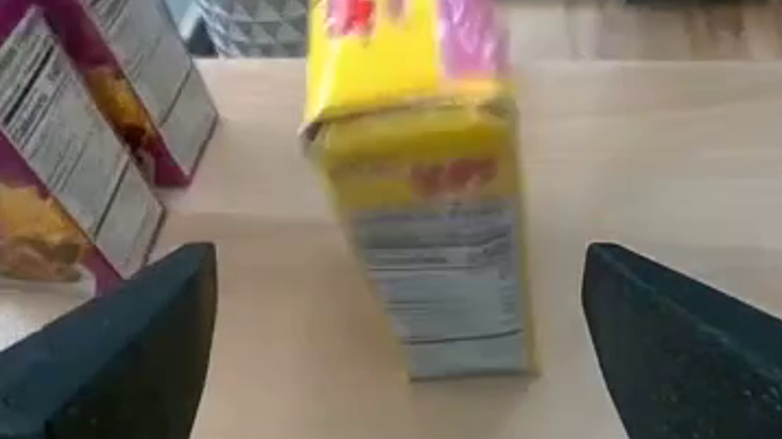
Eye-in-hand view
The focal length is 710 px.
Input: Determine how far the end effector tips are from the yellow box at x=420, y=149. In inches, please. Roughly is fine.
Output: about 1 in
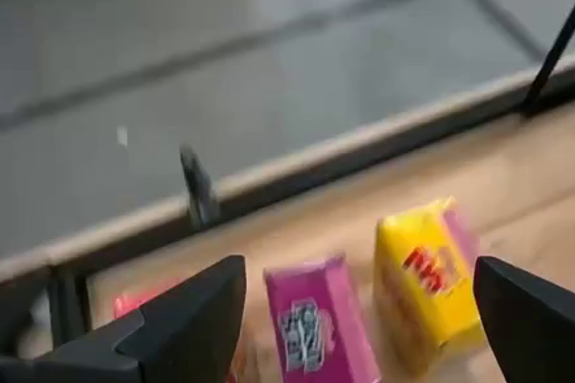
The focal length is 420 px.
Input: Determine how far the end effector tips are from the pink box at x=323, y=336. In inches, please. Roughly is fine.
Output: about 3 in
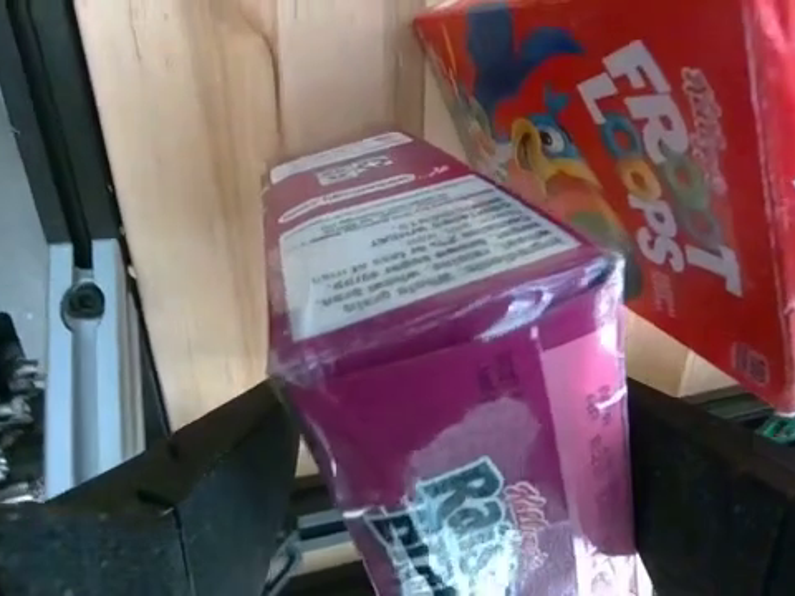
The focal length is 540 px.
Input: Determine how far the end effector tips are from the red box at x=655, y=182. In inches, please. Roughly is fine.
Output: about 2 in
